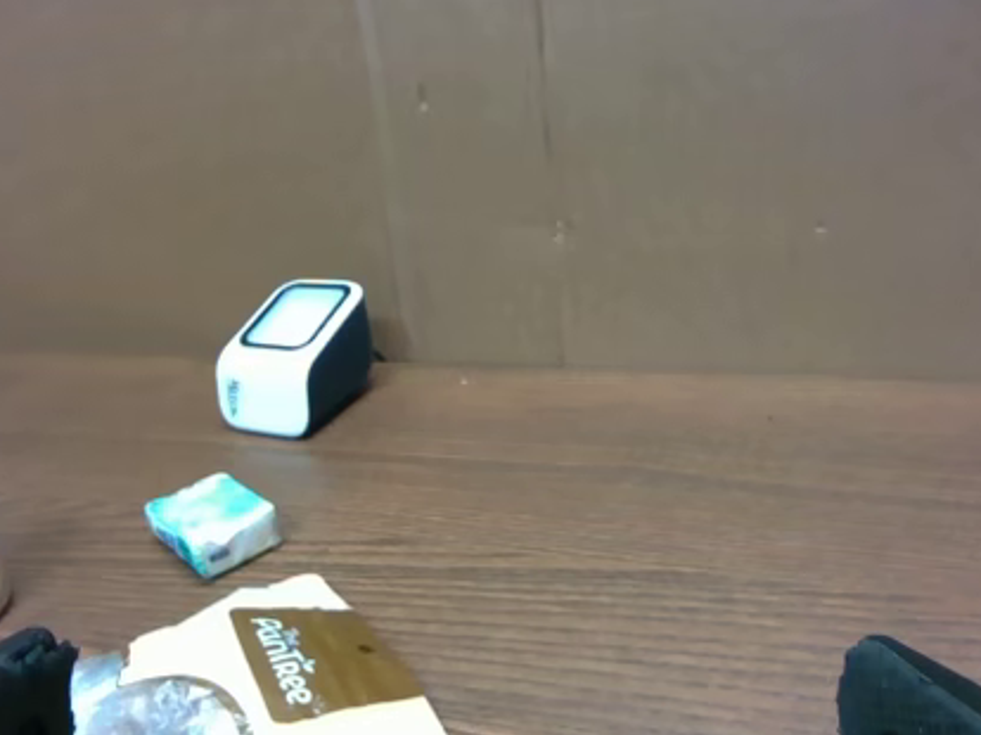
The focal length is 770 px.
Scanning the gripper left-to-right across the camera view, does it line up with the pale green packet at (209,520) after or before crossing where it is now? before
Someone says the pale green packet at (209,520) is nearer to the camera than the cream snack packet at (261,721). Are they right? no
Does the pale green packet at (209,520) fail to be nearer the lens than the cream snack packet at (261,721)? yes
